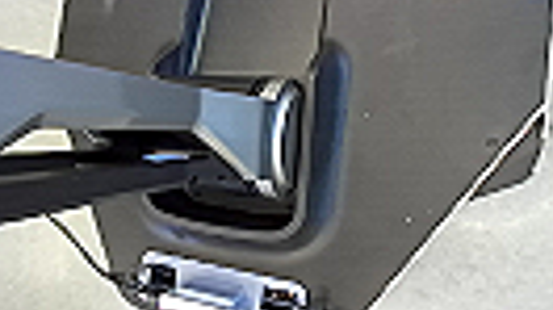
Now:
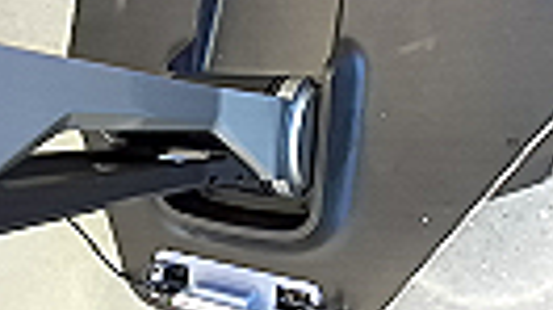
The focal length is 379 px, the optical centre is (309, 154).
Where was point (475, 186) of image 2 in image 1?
[455, 186]
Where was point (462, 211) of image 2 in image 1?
[443, 211]
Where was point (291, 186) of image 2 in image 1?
[274, 186]
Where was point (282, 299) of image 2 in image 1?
[269, 299]
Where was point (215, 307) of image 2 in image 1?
[200, 307]
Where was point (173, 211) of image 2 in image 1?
[157, 211]
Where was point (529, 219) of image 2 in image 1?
[515, 218]
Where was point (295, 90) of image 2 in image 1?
[278, 90]
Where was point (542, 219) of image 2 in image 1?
[529, 218]
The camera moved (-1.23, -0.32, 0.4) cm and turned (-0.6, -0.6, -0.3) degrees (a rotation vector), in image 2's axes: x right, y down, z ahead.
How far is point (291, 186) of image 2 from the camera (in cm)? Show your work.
In image 1: (274, 186)
Lens distortion: small
With the camera's turn undone = (274, 186) rotated by (0.6, 0.6, 0.3) degrees = (278, 182)
Shift in x = 278 - 291 = -13 px
Pixels from centre = 278 - 309 = -31 px
Depth = (focal length * move right - pixels from centre * move ahead) / shift = (379 * (-1.23) - (-31) * 0.4) / (-13) = (-466.17 - (-12.4)) / (-13) = -453.77 / (-13) = 34.9 cm
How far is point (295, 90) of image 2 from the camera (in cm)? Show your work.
In image 1: (278, 90)
Lens distortion: small
With the camera's turn undone = (278, 90) rotated by (0.6, 0.6, 0.3) degrees = (282, 86)
Shift in x = 282 - 295 = -13 px
Pixels from centre = 282 - 309 = -27 px
Depth = (focal length * move right - pixels from centre * move ahead) / shift = (379 * (-1.23) - (-27) * 0.4) / (-13) = (-466.17 - (-10.8)) / (-13) = -455.37 / (-13) = 35.0 cm
